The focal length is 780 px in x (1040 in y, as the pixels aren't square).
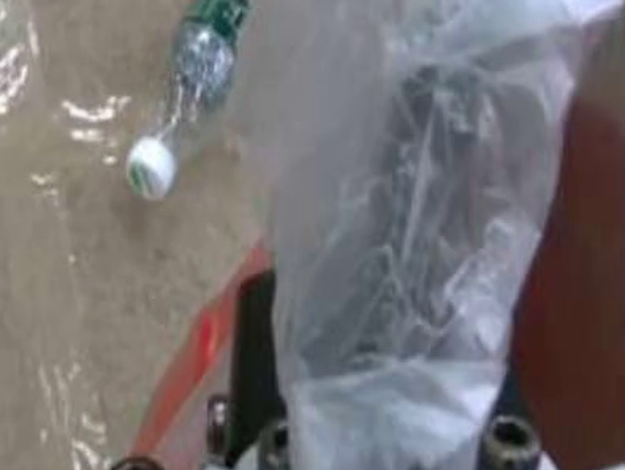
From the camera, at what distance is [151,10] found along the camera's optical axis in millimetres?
605

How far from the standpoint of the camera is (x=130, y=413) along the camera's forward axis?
0.488 metres

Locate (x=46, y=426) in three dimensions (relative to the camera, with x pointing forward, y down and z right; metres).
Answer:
(0.462, 0.087, -0.162)

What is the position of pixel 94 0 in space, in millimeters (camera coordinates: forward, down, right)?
(587, -134, -167)

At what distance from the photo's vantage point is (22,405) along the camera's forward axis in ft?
1.512

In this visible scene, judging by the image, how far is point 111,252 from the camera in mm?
520

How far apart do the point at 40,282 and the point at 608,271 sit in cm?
37.8

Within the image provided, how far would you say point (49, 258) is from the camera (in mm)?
500

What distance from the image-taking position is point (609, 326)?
0.714 ft

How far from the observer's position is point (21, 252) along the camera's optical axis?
1.623 ft

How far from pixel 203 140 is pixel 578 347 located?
39.3cm

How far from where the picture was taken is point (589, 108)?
0.682 feet

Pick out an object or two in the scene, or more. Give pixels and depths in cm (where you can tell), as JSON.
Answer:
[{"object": "clear liner", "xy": [439, 89]}, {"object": "plastic bottle", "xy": [184, 79], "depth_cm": 55.5}]

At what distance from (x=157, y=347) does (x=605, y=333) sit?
0.348 m
